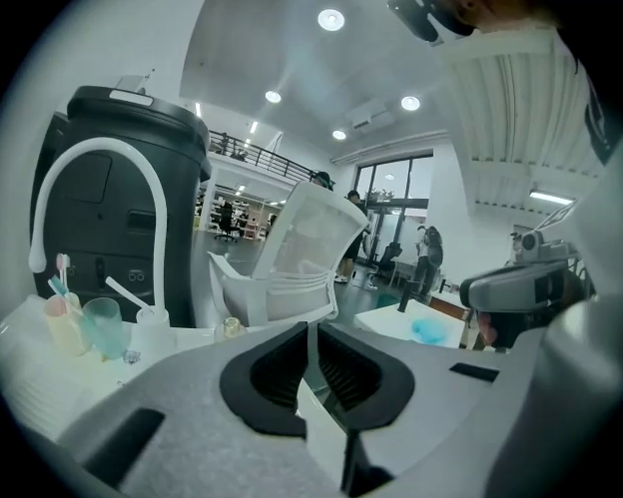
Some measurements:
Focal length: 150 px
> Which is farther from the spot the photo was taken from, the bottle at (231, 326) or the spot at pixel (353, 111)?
The spot at pixel (353, 111) is the farther one.
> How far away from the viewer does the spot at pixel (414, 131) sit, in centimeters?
Around 346.6 centimeters.
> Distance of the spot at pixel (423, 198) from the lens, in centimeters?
Roughly 395.1 centimeters.
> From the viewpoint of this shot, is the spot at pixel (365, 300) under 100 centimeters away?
no
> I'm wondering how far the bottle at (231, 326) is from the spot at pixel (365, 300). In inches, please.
I'd say 89.9 inches.
